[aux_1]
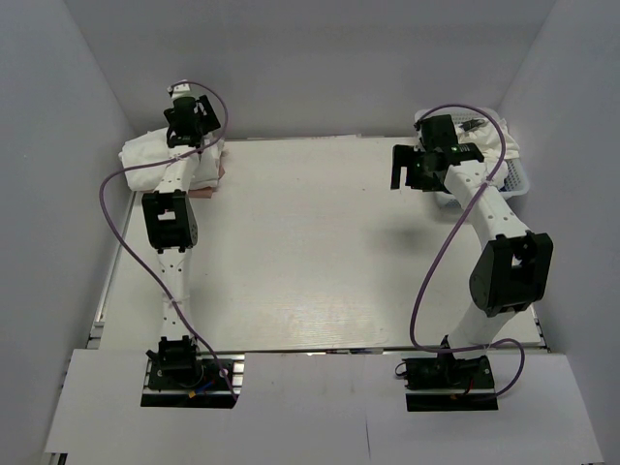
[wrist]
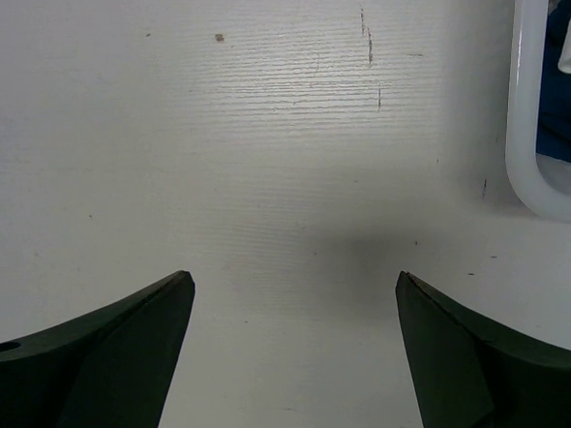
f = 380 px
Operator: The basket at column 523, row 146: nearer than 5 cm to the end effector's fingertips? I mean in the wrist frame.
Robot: no
